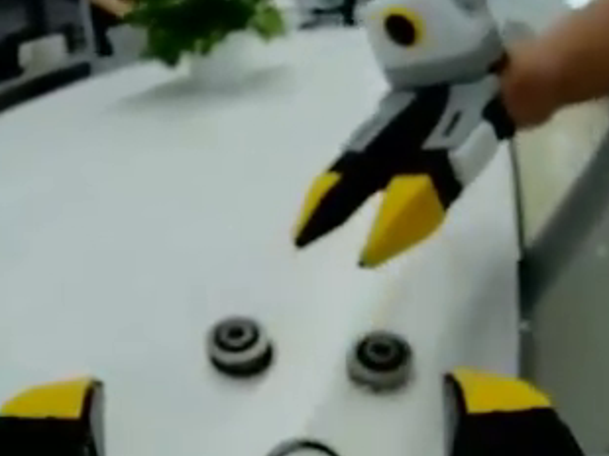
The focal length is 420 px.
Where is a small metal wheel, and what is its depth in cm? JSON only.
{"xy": [238, 348], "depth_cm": 24.9}
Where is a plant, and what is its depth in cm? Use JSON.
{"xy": [191, 8], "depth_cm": 79.5}
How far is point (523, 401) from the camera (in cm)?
8.0
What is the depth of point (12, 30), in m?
2.324
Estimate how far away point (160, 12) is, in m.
0.805
